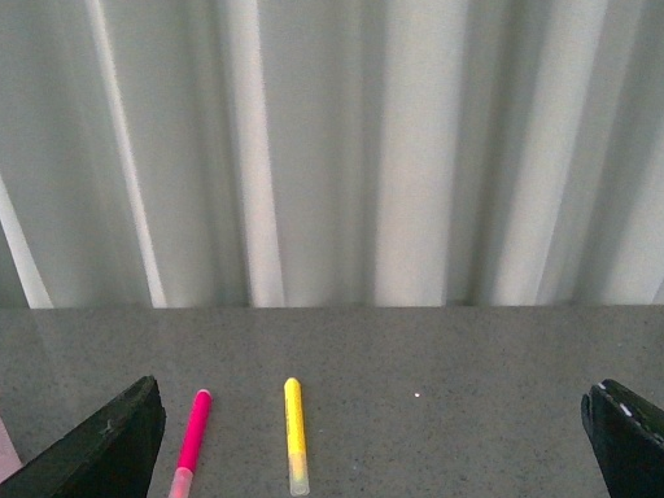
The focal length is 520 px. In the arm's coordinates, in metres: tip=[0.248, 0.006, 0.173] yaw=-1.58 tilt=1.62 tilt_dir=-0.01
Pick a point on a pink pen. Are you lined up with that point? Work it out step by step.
Pink pen: pixel (191, 449)
Going straight down, the gripper lands: below the picture
Offset right in the picture: about -0.130 m
Offset up in the picture: about 0.251 m
Picture right, in the arm's axes = (cos(yaw), sin(yaw)) = (cos(-1.58), sin(-1.58)) = (-0.009, -1.000)
Picture up, in the arm's axes = (-sin(yaw), cos(yaw)) = (1.000, -0.009)
Move = offset right * picture right + offset up * picture up = -0.130 * (-0.009, -1.000) + 0.251 * (1.000, -0.009) = (0.252, 0.128) m
New position = tip + move = (0.248, 0.006) + (0.252, 0.128) = (0.500, 0.134) m
Distance to move = sqrt(0.252^2 + 0.128^2) = 0.283 m
Lined up (within 0.02 m)? 0.283 >= 0.02, so no
